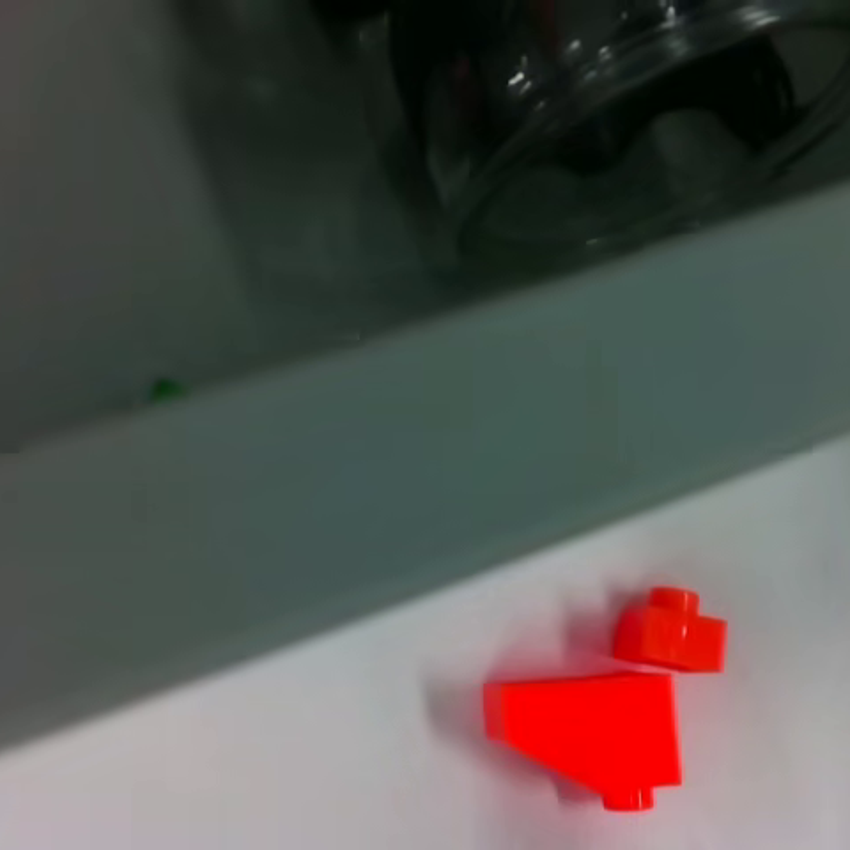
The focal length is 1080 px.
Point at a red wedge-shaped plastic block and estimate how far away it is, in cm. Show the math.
Pixel: (601, 730)
Edges: (517, 751), (677, 738)
Size in pixels = √((677 − 517)² + (751 − 738)²) = 161 px
True size ≈ 2.9 cm
Distance = focal length × true size ÷ size in pixels = 1080 × 2.9 ÷ 161 = 19.5 cm
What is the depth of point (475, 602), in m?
0.200
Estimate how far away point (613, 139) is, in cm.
20.7
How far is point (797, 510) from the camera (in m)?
0.215
